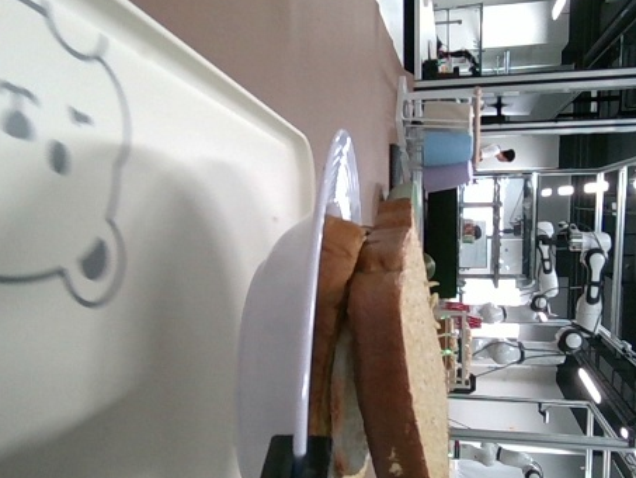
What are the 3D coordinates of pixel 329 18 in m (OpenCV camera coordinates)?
(0.012, -0.225, 0.576)

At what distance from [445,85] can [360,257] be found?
4.020ft

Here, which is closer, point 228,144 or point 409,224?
point 409,224

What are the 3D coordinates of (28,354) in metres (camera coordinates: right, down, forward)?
(-0.089, 0.036, 0.168)

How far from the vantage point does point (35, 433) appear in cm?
16.9

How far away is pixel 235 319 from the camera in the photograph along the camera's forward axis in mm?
325

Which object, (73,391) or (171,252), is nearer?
(73,391)

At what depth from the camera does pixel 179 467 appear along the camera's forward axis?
254 mm

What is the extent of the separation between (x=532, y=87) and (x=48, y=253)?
1317 mm

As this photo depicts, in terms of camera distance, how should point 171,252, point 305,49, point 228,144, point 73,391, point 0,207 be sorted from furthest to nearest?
point 305,49 → point 228,144 → point 171,252 → point 73,391 → point 0,207

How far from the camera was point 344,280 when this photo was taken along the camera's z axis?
0.634 ft

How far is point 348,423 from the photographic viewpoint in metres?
0.19

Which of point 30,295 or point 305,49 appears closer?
point 30,295

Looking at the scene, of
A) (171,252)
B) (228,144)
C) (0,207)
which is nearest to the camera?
(0,207)

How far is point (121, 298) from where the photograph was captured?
8.47 inches

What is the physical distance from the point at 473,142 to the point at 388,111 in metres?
0.27

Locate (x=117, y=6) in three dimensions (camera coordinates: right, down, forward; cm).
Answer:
(-7.2, -8.4, 20.4)

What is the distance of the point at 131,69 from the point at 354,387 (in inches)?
6.06

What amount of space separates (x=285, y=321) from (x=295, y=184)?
0.30m

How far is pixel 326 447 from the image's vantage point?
0.15 meters

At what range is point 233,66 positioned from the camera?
0.34 m

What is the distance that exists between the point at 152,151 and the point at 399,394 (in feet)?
0.48

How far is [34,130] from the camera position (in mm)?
175
